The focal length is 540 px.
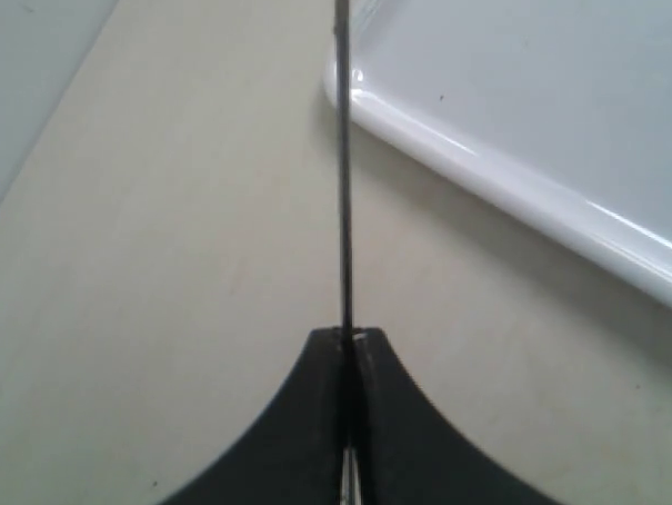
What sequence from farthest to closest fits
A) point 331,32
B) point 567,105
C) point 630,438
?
point 331,32 → point 567,105 → point 630,438

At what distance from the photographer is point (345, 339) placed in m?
0.11

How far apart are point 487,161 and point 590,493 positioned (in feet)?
0.35

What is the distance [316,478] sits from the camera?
2.63 inches

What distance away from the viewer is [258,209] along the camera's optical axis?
0.25 m

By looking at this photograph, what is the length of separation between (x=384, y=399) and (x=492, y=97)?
0.15 meters

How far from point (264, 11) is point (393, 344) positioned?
0.19 m

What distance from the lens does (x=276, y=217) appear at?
0.24 metres

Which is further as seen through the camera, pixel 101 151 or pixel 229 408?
pixel 101 151

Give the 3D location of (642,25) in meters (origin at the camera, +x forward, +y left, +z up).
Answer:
(0.183, -0.104, 0.077)

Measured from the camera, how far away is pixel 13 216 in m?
0.35

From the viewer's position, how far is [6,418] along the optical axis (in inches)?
11.65

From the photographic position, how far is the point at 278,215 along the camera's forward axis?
0.24 metres

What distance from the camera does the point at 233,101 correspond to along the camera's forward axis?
274mm

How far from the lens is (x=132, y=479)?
9.53 inches

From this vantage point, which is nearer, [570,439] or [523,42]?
[570,439]

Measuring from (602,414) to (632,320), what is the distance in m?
0.03

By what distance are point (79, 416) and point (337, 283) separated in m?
0.15

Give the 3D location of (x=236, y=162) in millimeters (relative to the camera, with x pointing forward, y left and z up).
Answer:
(262, 48, 43)

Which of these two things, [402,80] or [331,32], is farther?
[331,32]

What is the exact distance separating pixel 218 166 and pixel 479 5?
0.455 feet

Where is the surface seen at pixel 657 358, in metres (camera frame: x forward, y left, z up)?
(0.158, -0.091, -0.030)

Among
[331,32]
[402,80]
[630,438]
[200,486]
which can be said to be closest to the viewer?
[200,486]
